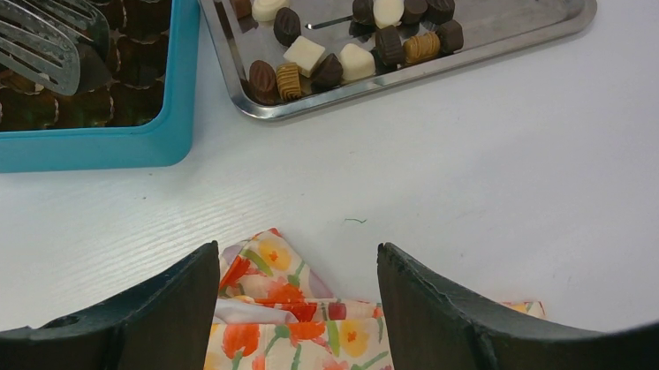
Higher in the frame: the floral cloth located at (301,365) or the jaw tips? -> The jaw tips.
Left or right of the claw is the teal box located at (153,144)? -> left
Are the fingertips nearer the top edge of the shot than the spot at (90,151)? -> No.
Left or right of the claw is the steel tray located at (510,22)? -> right
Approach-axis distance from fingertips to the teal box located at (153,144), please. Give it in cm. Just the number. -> 13
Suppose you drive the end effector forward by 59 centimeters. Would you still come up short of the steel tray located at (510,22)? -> No.
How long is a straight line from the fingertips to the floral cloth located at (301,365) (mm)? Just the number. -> 130
